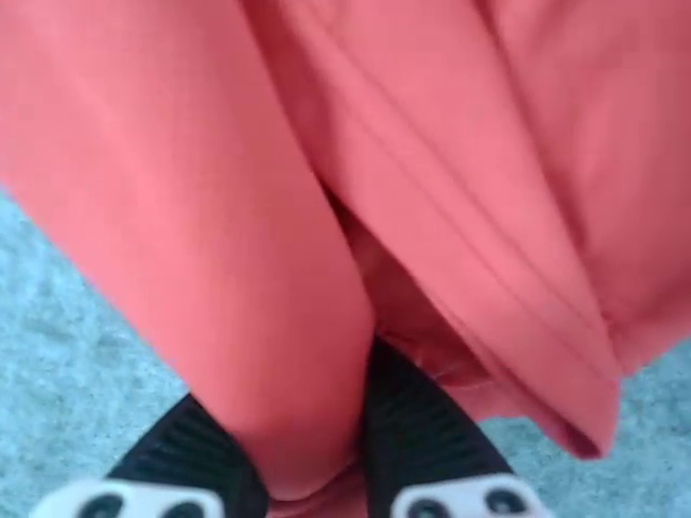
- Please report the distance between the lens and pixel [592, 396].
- It's roughly 11 cm from the lens.
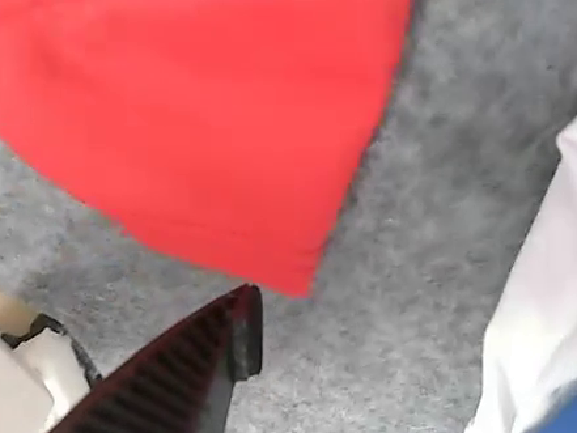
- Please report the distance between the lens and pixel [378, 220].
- It's roughly 18 cm from the lens.
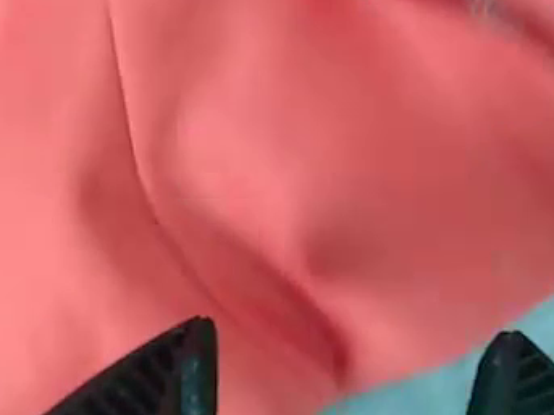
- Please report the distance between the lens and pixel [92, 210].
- It's roughly 17 cm from the lens.
